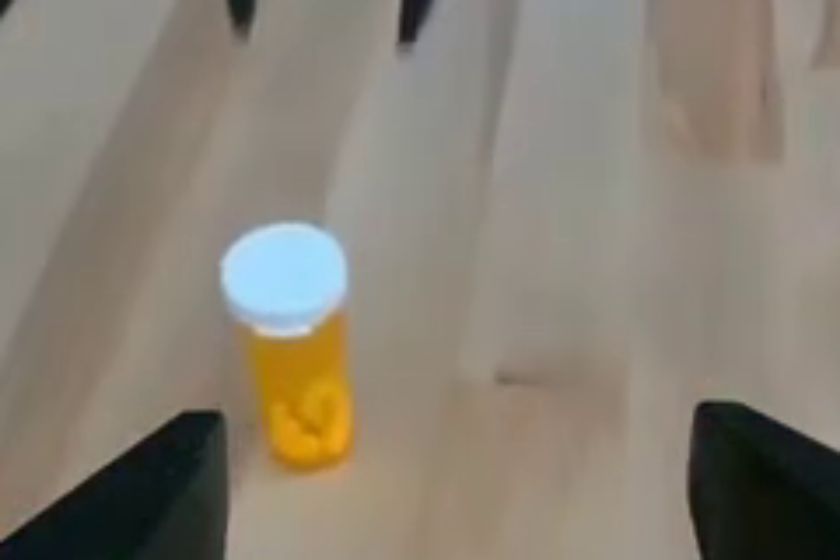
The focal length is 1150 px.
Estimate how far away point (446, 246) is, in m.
0.323
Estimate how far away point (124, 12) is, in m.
0.414
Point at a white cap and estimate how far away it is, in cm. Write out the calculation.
Pixel: (285, 267)
Endpoints: (222, 280), (344, 280)
Size in the image = 344 - 222 = 122 px
Real size ~ 2.5 cm
Depth = focal length * real size / size in the image = 1150 * 2.5 / 122 = 23.6 cm
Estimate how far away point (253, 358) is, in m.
0.248
